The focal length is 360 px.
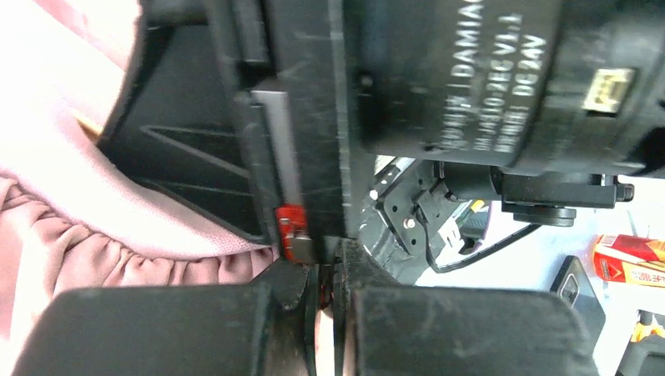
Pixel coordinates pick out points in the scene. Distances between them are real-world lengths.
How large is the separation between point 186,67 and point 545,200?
252mm

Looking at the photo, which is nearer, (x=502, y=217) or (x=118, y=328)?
(x=118, y=328)

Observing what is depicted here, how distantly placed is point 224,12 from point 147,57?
0.04 m

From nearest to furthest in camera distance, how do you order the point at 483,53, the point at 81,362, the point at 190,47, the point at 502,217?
the point at 81,362
the point at 483,53
the point at 190,47
the point at 502,217

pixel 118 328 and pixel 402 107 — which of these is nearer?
pixel 118 328

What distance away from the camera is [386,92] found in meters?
0.07

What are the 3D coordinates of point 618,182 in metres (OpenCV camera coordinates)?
(0.188, -0.003, 0.235)

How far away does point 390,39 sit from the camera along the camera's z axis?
0.06 metres

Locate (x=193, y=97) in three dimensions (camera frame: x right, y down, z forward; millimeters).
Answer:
(-38, -25, 99)

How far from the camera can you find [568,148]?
6.5 centimetres

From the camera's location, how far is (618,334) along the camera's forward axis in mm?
613

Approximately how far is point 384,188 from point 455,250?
0.12 metres

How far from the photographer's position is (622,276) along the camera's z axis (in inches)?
20.71

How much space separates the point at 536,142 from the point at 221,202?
91 millimetres

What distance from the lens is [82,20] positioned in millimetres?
197

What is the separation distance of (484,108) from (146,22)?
7.2 centimetres

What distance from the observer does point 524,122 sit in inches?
2.47

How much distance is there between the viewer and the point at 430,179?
350 mm

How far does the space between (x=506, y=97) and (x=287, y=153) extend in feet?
0.14

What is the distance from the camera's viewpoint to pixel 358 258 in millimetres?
96

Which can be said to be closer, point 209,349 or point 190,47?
point 209,349

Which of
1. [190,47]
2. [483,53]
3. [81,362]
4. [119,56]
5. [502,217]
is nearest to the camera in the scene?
[81,362]

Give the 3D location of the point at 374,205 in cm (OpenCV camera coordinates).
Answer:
(3.7, 1.6, 32.3)
